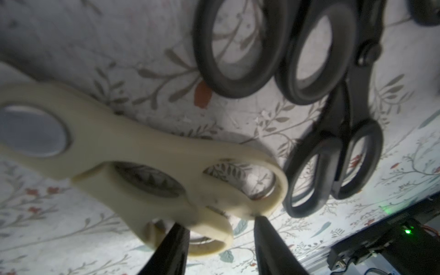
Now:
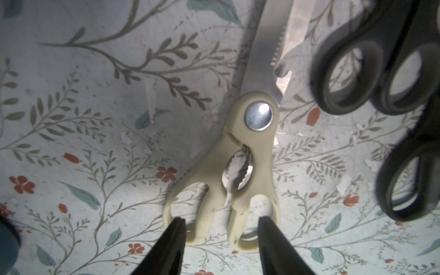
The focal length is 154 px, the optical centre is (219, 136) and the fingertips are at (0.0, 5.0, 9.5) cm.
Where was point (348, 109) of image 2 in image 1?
[247, 92]
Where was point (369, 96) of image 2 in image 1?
[273, 73]
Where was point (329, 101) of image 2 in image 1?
[218, 78]
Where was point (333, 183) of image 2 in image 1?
[237, 184]
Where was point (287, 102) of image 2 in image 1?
[155, 62]
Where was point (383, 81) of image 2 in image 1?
[289, 53]
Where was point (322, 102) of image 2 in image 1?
[208, 77]
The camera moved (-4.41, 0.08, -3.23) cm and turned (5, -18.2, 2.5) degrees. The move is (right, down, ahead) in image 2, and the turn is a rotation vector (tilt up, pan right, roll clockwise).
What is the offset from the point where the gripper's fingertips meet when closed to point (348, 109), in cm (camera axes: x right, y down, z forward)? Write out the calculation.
Match in image 1: (247, 92)
Lens distortion: small
Without the rotation = (247, 92) rotated by (-5, 18.2, -2.5) degrees = (299, 100)
Disparity in x = 299 - 348 = -49 px
Pixels from centre = 299 - 219 = 80 px
Depth = (focal length * move right - pixels from centre * move ahead) / disparity = (154 * (-4.41) - 80 * (-3.23)) / (-49) = (-679.14 - (-258.4)) / (-49) = -420.74 / (-49) = 8.6 cm
Right of the camera = (x - centre x) * depth / focal length = (348 - 219) * 8.6 / 154 = 7.2 cm
Down from the camera = (y - centre y) * depth / focal length = (109 - 136) * 8.6 / 154 = -1.5 cm
Offset = (right, down, depth) - fingertips = (7.2, -1.5, 8.6) - (0.0, 5.0, 9.5) = (7.2, -6.5, -0.9) cm
Between the fingers? no
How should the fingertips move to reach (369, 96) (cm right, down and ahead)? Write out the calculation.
Match in image 1: (273, 73)
Lens distortion: small
Without the rotation = (273, 73) rotated by (-5, 18.2, -2.5) degrees = (331, 75)
Disparity in x = 331 - 369 = -38 px
Pixels from centre = 331 - 219 = 112 px
Depth = (focal length * move right - pixels from centre * move ahead) / disparity = (154 * (-4.41) - 112 * (-3.23)) / (-38) = (-679.14 - (-361.76)) / (-38) = -317.38 / (-38) = 8.4 cm
Right of the camera: about 8.2 cm
Down from the camera: about -2.0 cm
Offset = (right, down, depth) - fingertips = (8.2, -2.0, 8.4) - (0.0, 5.0, 9.5) = (8.2, -7.0, -1.1) cm
Between the fingers? no
